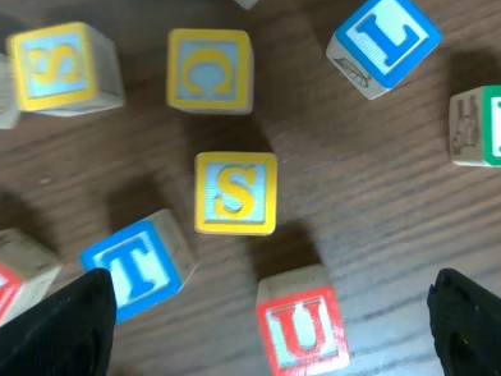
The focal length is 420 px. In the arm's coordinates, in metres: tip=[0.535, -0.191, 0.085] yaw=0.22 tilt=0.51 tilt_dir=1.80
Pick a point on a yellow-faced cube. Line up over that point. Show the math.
Yellow-faced cube: at (235, 186)
Spot straight below the gripper: (267, 233)
Error right in the image ≈ -0.011 m
Error up in the image ≈ 0.022 m
Image right, in the arm's axes = (cos(yaw), sin(yaw)) = (cos(0.22), sin(0.22)) = (0.976, 0.218)
Image up, in the arm's axes = (-sin(yaw), cos(yaw)) = (-0.218, 0.976)
Move = error right × image right + error up × image up = -0.011 × (0.976, 0.218) + 0.022 × (-0.218, 0.976) = (-0.016, 0.019) m
New position = tip + move = (0.535, -0.191) + (-0.016, 0.019) = (0.519, -0.172) m
Distance to move = √((-0.016)² + 0.019²) = 0.025 m
Lined up already (within 0.02 m)? 0.025 ≥ 0.02, so no
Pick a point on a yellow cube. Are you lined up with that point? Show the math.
Yellow cube: at (65, 56)
Spot straight below the gripper: (267, 233)
Error right in the image ≈ -0.076 m
Error up in the image ≈ 0.070 m
Image right, in the arm's axes = (cos(yaw), sin(yaw)) = (cos(0.22), sin(0.22)) = (0.976, 0.218)
Image up, in the arm's axes = (-sin(yaw), cos(yaw)) = (-0.218, 0.976)
Move = error right × image right + error up × image up = -0.076 × (0.976, 0.218) + 0.070 × (-0.218, 0.976) = (-0.089, 0.052) m
New position = tip + move = (0.535, -0.191) + (-0.089, 0.052) = (0.446, -0.139) m
Distance to move = √((-0.089)² + 0.052²) = 0.103 m
Lined up (within 0.02 m)? 0.103 ≥ 0.02, so no
